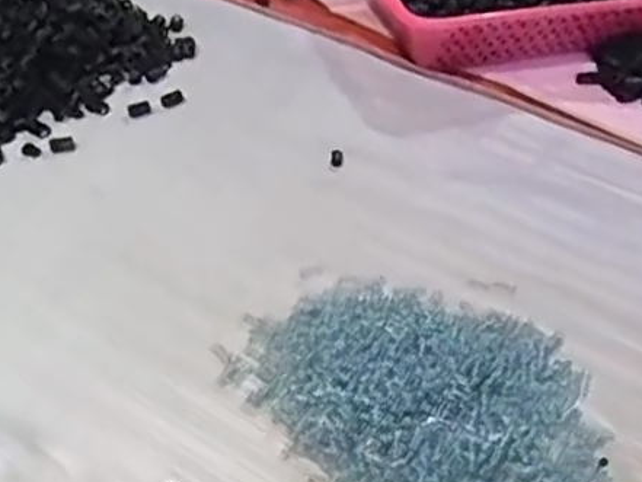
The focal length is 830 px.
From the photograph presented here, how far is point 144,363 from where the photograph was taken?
0.55m

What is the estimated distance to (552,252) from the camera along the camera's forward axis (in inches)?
24.22

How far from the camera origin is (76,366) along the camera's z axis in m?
0.54

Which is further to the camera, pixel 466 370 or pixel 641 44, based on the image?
pixel 641 44

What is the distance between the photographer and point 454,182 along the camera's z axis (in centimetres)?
68.3

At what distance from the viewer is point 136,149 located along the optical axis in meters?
0.71

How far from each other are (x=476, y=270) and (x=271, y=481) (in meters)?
0.22

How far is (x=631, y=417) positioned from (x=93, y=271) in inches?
15.08

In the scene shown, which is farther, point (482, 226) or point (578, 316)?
point (482, 226)

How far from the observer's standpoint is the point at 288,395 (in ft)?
1.69

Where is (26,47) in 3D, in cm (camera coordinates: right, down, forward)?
(-25.6, -17.0, 74.4)

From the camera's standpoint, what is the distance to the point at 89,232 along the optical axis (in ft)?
2.11

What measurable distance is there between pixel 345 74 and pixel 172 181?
8.66 inches

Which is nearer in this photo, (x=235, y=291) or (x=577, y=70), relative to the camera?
(x=235, y=291)

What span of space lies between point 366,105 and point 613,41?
26.6cm

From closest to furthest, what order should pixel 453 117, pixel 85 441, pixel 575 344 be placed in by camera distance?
pixel 85 441 → pixel 575 344 → pixel 453 117

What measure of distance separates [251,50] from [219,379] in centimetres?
39.3

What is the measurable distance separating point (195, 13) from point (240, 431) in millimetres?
493

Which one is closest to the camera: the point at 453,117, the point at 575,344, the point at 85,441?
the point at 85,441

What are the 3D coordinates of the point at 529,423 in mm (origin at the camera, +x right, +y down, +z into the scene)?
(127, 111, 499)

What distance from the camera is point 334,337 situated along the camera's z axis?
53.6cm

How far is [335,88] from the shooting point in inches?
30.62

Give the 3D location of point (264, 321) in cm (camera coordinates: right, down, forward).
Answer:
(-3.7, 5.3, 56.2)
